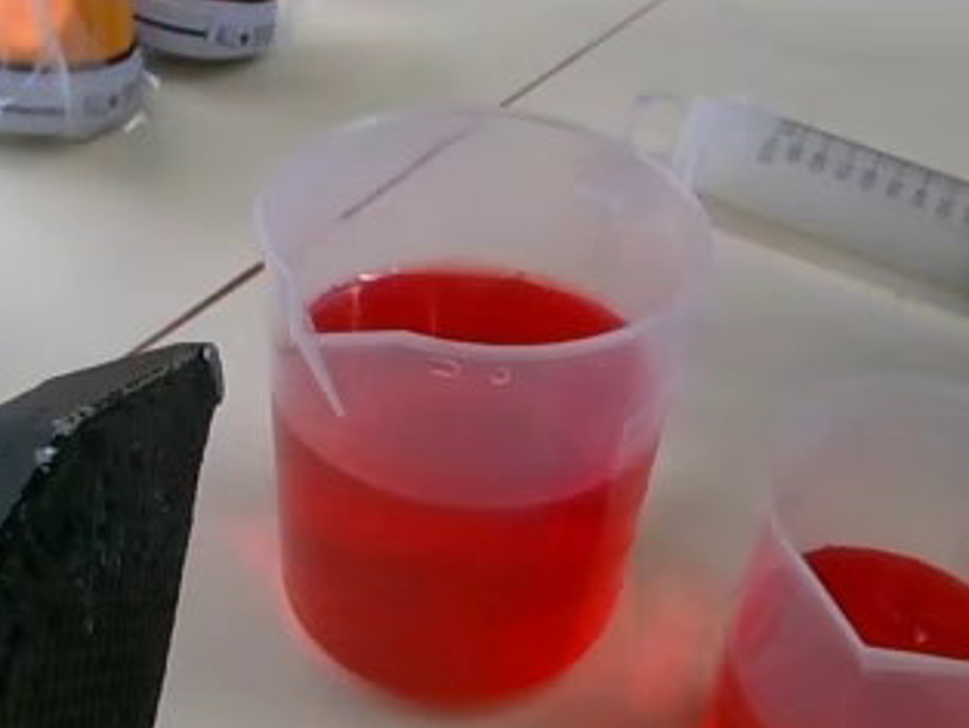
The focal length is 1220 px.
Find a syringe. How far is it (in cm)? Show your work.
Position in the image: (939, 229)
Edges: (858, 254), (892, 158)
Apparent size = √((892 - 858)² + (254 - 158)²) = 102 px
True size ≈ 3.5 cm
Depth = focal length · true size / apparent size = 1220 · 3.5 / 102 = 41.9 cm
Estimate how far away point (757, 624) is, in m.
0.22
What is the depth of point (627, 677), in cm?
27.7
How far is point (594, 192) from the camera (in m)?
0.28
